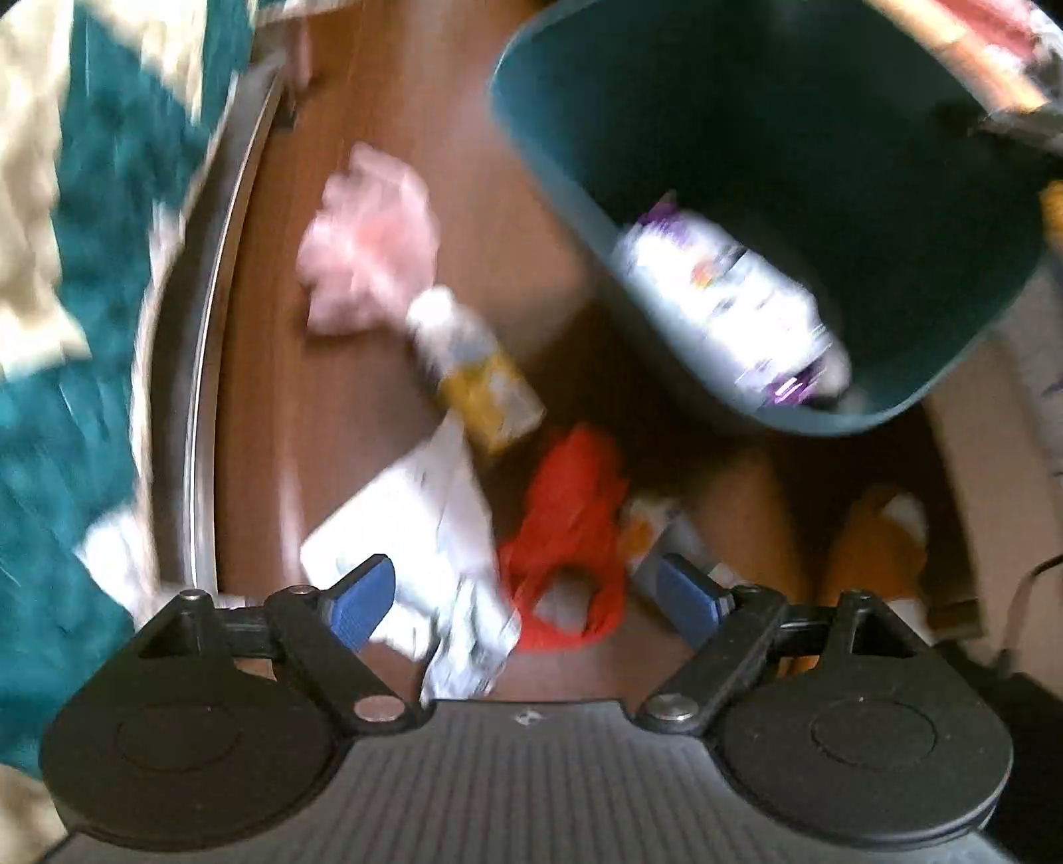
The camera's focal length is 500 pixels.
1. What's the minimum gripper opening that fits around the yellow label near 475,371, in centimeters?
roughly 5 centimeters
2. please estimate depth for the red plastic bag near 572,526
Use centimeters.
It's 30 centimeters away.
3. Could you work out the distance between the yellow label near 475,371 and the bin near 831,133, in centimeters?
Somewhere around 31 centimeters.
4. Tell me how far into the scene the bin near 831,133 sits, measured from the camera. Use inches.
It's roughly 9 inches from the lens.
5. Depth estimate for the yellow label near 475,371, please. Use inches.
About 13 inches.
